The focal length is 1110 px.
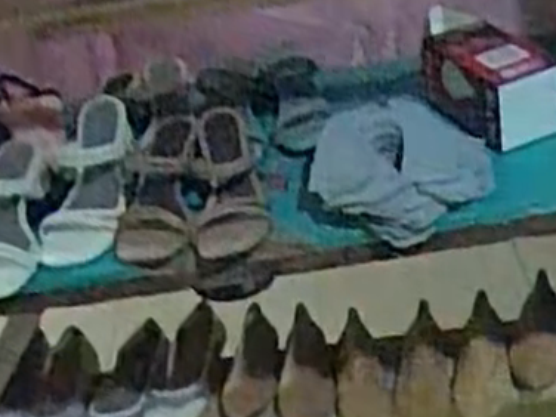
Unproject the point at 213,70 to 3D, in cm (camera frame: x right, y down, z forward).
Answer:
(-9.9, -21.4, 174.0)

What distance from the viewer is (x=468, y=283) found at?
1844 mm

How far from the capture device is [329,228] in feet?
4.483

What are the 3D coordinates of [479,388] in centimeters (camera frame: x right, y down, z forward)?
(29.7, 26.5, 161.6)

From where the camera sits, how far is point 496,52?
1.504 m

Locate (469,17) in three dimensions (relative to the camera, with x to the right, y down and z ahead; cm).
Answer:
(29.3, -29.3, 169.0)

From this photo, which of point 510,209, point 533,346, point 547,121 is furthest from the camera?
point 533,346

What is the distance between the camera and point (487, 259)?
1.800 meters

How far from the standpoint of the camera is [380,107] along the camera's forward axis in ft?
5.066

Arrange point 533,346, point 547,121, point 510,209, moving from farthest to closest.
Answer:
point 533,346, point 547,121, point 510,209

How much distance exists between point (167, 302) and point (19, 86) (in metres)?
0.421

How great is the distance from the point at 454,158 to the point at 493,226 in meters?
0.097

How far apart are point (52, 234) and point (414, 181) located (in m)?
0.462

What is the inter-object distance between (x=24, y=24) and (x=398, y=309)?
750 mm

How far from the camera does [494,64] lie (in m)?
1.508

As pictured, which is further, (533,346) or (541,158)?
(533,346)

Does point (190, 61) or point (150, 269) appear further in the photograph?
point (190, 61)

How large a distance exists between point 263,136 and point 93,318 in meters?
0.550

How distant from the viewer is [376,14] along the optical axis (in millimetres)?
1731

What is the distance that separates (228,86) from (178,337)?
44.5 centimetres

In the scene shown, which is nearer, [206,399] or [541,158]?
[541,158]

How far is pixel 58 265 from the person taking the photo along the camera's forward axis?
138.2cm

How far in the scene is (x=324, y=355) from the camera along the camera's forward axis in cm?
185.7
